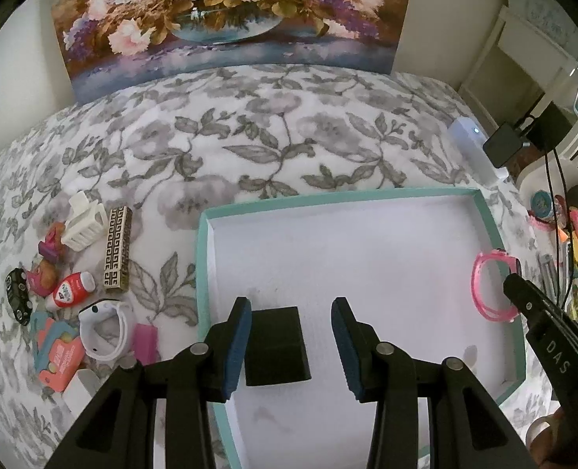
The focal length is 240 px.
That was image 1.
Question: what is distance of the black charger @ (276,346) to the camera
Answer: The camera sees the black charger @ (276,346) at a depth of 0.139 m.

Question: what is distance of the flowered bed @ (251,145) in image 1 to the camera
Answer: The depth of the flowered bed @ (251,145) in image 1 is 0.240 m.

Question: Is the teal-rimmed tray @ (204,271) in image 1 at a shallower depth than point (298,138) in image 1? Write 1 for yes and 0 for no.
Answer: 1

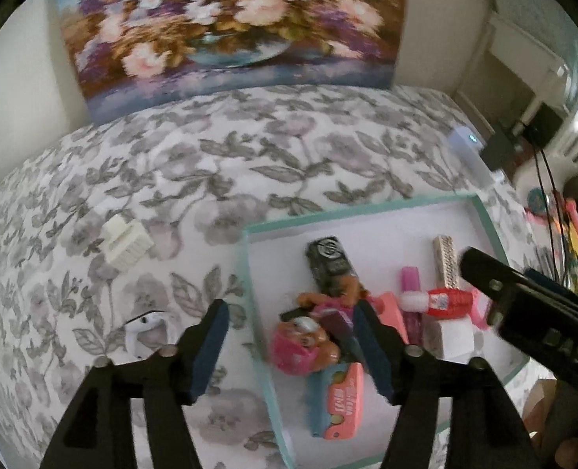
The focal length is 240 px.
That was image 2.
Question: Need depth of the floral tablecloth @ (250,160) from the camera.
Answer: The floral tablecloth @ (250,160) sits 0.280 m from the camera.

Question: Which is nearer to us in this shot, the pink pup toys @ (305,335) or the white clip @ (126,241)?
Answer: Between the pink pup toys @ (305,335) and the white clip @ (126,241), the one that comes first in depth is the pink pup toys.

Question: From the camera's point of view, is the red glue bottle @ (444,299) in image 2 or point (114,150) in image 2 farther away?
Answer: Ranking point (114,150) in image 2 and the red glue bottle @ (444,299) in image 2 by depth, the farther comes out as point (114,150) in image 2.

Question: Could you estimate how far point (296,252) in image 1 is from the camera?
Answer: The distance from the camera to point (296,252) in image 1 comes out to 0.195 m.

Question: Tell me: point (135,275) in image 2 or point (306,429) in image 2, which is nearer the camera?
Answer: Of point (306,429) in image 2 and point (135,275) in image 2, the one nearer the lens is point (306,429) in image 2.

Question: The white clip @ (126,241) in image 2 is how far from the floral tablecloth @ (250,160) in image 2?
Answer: Going straight from the floral tablecloth @ (250,160) in image 2 to the white clip @ (126,241) in image 2 covers 0.169 m.

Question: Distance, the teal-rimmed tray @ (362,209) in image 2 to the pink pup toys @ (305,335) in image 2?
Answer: The estimated distance from the pink pup toys @ (305,335) in image 2 to the teal-rimmed tray @ (362,209) in image 2 is 0.136 m.

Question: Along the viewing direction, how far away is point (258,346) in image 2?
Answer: Along the camera's viewing axis, point (258,346) in image 2 is 0.177 m out.

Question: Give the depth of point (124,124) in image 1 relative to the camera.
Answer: From where the picture was taken, point (124,124) in image 1 is about 0.253 m away.

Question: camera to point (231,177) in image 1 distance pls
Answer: Seen from the camera, point (231,177) in image 1 lies at a depth of 0.223 m.

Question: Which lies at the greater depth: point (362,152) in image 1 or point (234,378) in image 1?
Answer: Between point (362,152) in image 1 and point (234,378) in image 1, the greater distance from the camera belongs to point (362,152) in image 1.

